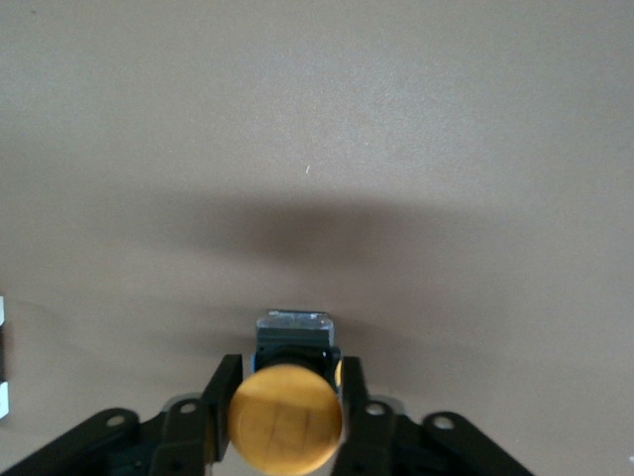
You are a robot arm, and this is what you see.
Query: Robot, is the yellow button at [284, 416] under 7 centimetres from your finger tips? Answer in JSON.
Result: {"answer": true}
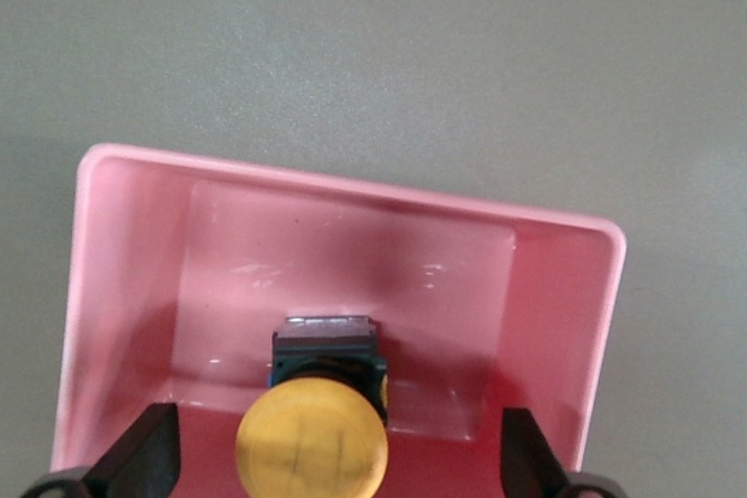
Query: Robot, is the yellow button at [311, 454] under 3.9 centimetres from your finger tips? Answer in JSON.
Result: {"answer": true}
